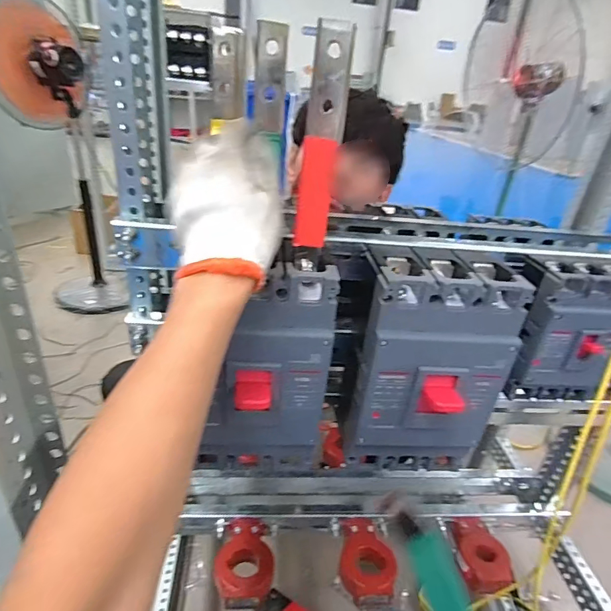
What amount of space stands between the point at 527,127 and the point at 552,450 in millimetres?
1913

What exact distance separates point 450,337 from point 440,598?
0.228 metres

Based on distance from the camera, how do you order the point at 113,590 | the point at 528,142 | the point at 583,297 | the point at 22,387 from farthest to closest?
1. the point at 528,142
2. the point at 583,297
3. the point at 22,387
4. the point at 113,590

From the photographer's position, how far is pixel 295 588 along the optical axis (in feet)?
3.127

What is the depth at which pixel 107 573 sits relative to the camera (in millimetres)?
222

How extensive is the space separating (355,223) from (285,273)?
0.220 m

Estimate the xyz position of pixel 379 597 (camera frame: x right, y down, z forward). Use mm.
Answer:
(109, 433, 608)

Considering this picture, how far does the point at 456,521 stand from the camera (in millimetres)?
719

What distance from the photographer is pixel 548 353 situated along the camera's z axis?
48.1 centimetres

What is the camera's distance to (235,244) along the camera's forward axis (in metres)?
0.334

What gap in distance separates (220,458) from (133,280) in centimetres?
23.3

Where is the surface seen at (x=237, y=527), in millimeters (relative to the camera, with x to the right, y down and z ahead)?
(-110, 359, 669)

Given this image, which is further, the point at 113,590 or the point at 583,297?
the point at 583,297

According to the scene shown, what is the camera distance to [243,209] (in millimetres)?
331

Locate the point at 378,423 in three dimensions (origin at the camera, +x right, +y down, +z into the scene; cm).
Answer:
(8.0, 13.0, 46.3)

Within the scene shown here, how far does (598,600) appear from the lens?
2.205ft

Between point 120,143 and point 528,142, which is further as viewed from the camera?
point 528,142

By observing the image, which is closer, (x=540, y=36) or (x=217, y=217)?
(x=217, y=217)

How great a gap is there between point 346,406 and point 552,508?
510 millimetres

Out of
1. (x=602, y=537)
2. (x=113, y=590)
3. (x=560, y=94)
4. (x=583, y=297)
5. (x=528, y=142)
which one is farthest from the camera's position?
(x=528, y=142)

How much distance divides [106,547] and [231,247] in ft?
0.705

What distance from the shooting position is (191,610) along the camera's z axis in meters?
0.885

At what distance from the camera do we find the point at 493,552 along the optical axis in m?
0.666
